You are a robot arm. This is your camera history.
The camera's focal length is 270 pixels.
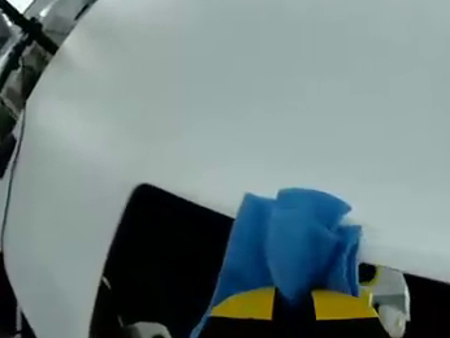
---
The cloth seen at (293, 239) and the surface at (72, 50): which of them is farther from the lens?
The surface at (72, 50)
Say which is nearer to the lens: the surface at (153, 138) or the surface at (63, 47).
The surface at (153, 138)
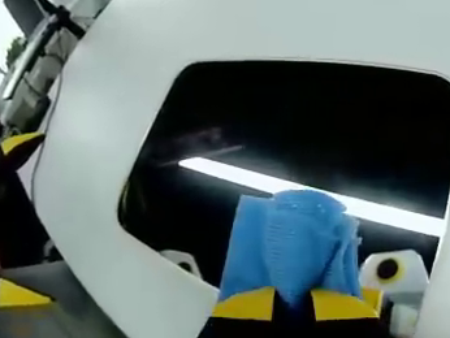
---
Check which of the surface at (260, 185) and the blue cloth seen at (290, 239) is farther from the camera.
The surface at (260, 185)
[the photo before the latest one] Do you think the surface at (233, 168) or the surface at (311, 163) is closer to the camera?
The surface at (311, 163)
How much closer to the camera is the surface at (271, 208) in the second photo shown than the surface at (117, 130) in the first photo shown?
14.1 cm
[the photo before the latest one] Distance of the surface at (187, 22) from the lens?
28.1 cm
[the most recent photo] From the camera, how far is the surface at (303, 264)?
9.9 cm
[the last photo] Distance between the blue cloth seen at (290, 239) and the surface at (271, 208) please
1.8 cm
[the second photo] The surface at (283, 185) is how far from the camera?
15.1 cm
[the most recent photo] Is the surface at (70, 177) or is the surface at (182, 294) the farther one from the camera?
The surface at (70, 177)
